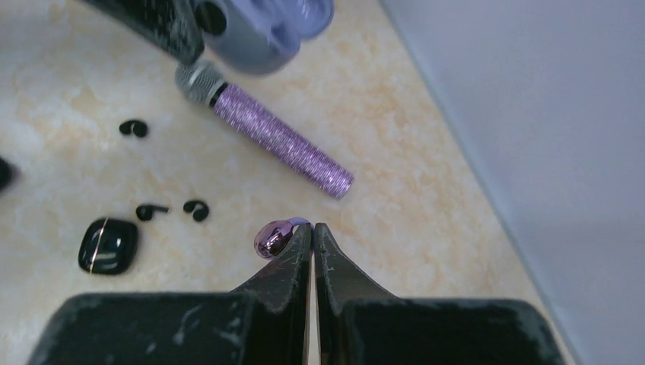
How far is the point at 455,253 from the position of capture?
472mm

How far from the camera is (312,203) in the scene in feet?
1.349

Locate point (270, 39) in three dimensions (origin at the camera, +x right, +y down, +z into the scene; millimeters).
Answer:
(-21, -58, 132)

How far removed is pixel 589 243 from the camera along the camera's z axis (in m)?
0.457

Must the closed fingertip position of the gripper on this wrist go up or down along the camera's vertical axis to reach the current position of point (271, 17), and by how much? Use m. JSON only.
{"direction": "up", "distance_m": 0.088}

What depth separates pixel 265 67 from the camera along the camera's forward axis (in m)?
0.144

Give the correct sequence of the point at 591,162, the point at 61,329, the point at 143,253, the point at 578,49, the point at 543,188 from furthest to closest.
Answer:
1. the point at 543,188
2. the point at 591,162
3. the point at 578,49
4. the point at 143,253
5. the point at 61,329

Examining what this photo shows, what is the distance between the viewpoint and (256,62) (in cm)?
14.1

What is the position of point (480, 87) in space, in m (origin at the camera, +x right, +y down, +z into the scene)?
(0.241, -0.150, 0.500)

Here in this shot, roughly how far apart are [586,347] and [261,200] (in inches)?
21.90

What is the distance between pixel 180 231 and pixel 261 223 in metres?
0.087

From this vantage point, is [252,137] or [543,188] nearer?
[252,137]

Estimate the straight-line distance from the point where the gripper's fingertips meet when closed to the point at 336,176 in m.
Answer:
0.248

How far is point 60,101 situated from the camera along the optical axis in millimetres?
339

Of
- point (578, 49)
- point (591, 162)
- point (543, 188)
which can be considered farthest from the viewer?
point (543, 188)

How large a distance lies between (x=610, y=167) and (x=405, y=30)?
364 millimetres

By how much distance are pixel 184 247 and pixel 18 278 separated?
138 mm

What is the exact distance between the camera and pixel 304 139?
39.3 cm

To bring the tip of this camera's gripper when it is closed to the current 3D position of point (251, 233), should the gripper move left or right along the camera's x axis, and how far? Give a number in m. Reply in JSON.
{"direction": "left", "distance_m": 0.077}

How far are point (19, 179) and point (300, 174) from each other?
0.280 m

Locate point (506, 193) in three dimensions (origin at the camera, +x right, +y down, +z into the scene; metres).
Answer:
(0.299, 0.014, 0.530)

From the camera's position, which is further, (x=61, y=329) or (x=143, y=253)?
(x=143, y=253)

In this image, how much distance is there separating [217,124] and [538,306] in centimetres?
54.0

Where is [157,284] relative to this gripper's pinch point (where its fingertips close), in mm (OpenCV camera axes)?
(-162, 79, 177)

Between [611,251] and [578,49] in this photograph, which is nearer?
[578,49]

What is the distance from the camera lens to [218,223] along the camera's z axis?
36.4cm

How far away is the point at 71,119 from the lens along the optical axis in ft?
1.109
